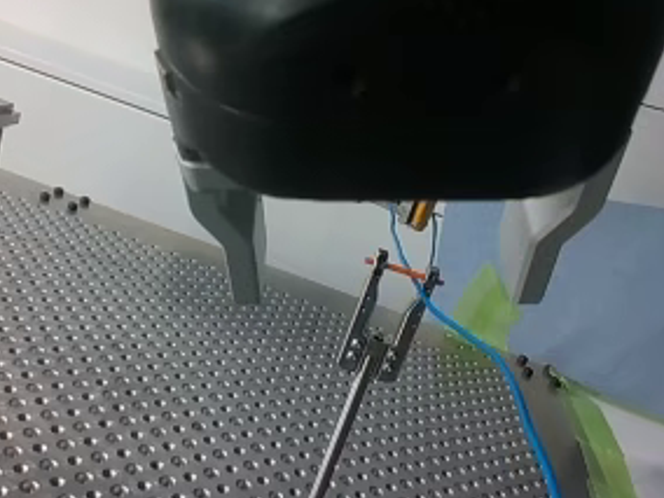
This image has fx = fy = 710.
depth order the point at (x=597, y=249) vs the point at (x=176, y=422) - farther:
the point at (x=597, y=249)
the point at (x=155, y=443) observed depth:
42.1 centimetres
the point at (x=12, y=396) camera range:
41.8 centimetres
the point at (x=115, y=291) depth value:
59.4 centimetres
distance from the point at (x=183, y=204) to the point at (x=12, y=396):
84.4 centimetres
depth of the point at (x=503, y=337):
78.9 centimetres
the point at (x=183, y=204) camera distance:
124.3 centimetres
